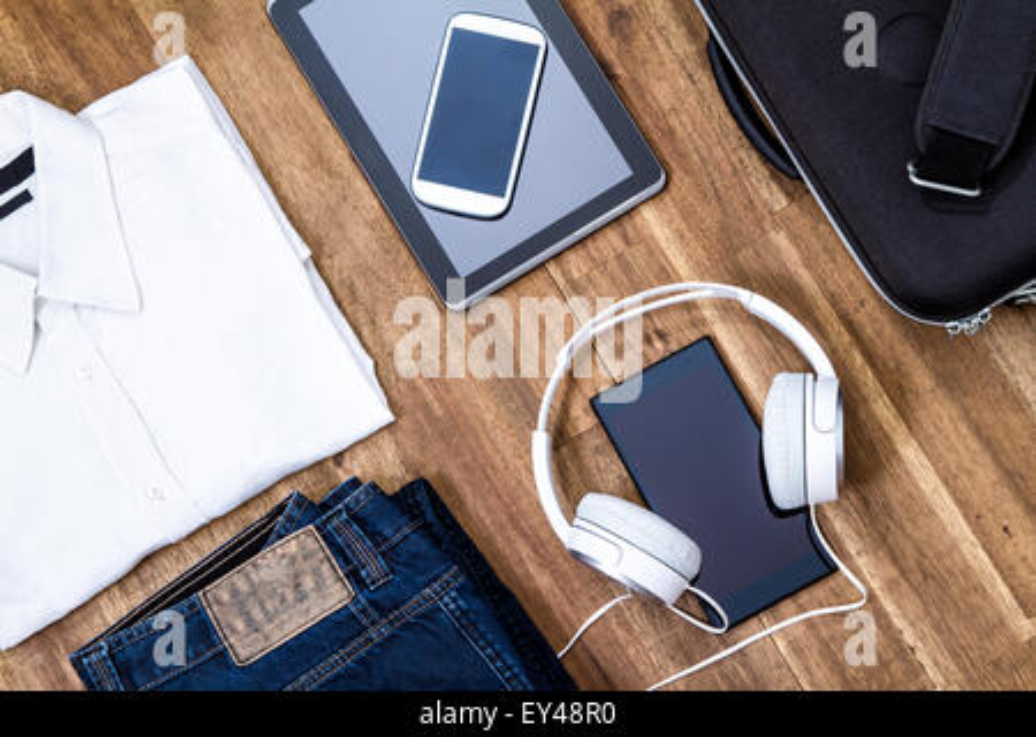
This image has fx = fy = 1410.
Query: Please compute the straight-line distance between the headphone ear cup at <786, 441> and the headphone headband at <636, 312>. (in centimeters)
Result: About 13.0 centimeters
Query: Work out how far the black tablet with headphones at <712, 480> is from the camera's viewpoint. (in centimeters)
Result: About 97.3 centimeters
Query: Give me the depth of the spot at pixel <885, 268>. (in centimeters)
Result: About 89.8 centimeters
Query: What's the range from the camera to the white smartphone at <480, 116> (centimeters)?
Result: About 97.8 centimeters
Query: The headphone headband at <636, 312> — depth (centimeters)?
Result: About 93.7 centimeters
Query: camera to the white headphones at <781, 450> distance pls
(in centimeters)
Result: About 90.5 centimeters
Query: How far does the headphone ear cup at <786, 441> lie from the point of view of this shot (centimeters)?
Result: About 90.2 centimeters
